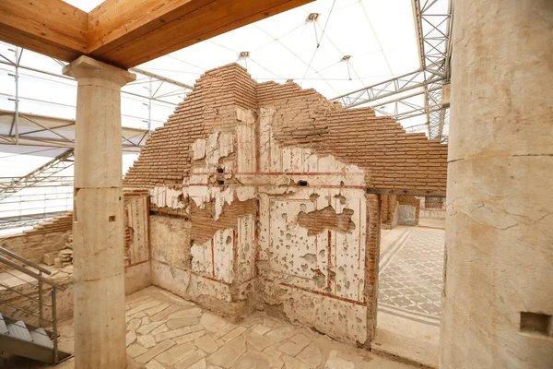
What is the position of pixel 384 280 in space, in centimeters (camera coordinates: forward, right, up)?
(684, 303, -270)

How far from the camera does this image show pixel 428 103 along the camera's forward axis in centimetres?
1265

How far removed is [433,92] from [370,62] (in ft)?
15.7

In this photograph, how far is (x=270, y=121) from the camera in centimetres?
484

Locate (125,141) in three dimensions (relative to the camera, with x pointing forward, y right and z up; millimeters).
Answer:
(11281, -6959, 1979)

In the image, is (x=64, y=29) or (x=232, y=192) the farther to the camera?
(x=232, y=192)

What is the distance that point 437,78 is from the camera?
9117 mm

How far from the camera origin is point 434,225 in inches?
588

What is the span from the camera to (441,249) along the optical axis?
10.1 m

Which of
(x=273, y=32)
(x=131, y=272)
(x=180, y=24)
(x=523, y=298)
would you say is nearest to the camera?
(x=523, y=298)

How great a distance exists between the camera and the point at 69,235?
18.7 ft

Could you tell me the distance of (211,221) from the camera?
4785 mm

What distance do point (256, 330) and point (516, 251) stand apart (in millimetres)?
4328

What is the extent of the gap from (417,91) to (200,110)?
1010 centimetres

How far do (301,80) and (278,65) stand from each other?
1573 millimetres

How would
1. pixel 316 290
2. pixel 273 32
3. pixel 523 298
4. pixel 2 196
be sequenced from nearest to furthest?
pixel 523 298 → pixel 316 290 → pixel 273 32 → pixel 2 196

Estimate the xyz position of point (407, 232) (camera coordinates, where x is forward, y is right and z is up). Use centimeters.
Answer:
(1310, 704, -255)

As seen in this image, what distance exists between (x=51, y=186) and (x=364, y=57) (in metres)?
15.7

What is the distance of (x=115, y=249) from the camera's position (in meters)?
2.84

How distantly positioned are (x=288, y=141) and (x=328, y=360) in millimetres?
3658

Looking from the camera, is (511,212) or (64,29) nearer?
(511,212)

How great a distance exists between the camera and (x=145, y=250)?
5809 millimetres

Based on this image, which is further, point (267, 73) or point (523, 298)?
point (267, 73)
